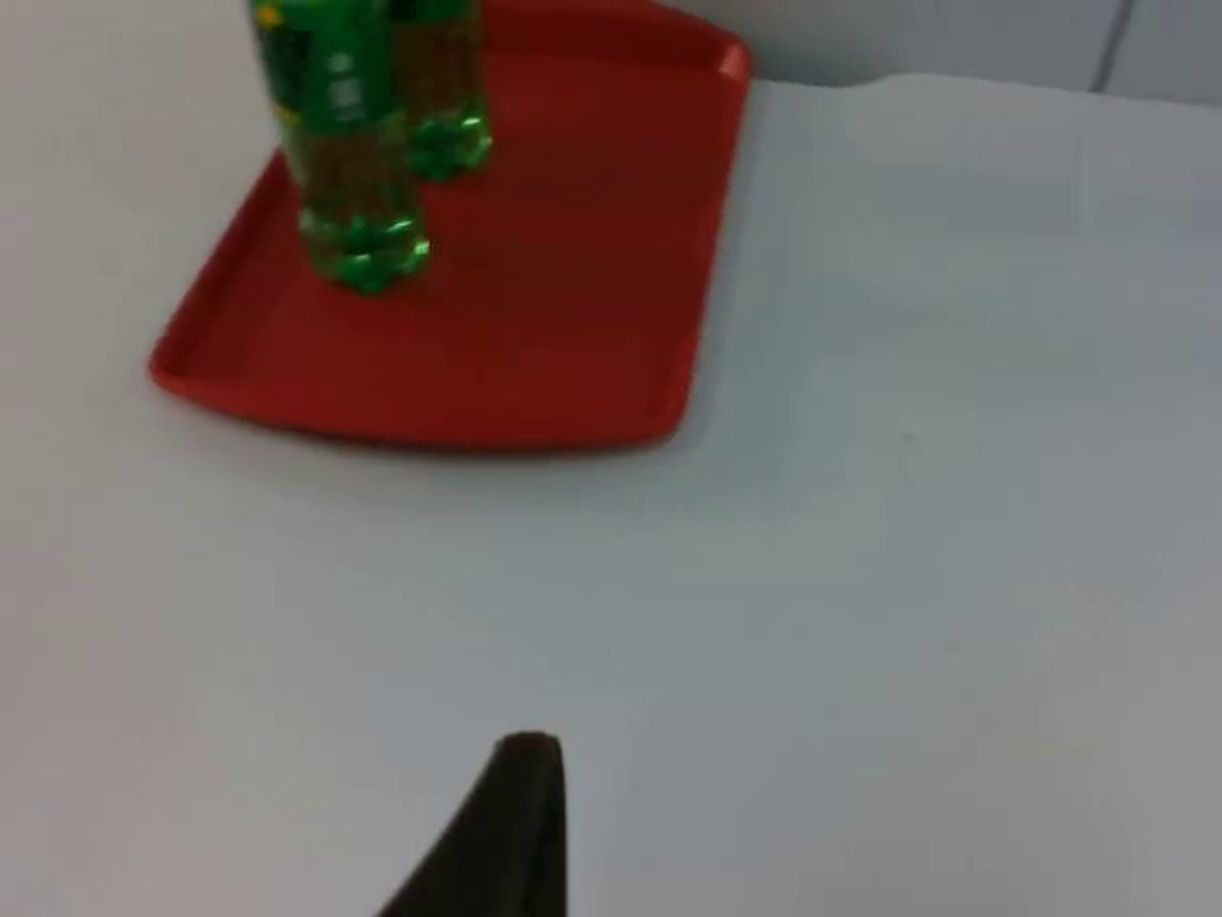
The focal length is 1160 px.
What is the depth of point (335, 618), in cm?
47.0
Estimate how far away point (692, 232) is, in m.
0.625
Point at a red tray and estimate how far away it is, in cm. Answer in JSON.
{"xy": [545, 333], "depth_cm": 57.5}
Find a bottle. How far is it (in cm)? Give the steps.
Pixel: (325, 48)
Opposite edges: (284, 151), (405, 130)
Size in the image = √((405 − 284)² + (151 − 130)²) = 123 px
True size ≈ 5.6 cm
Distance from the camera = focal length × true size ÷ size in the image = 1160 × 5.6 ÷ 123 = 52.8 cm
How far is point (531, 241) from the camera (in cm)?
62.3
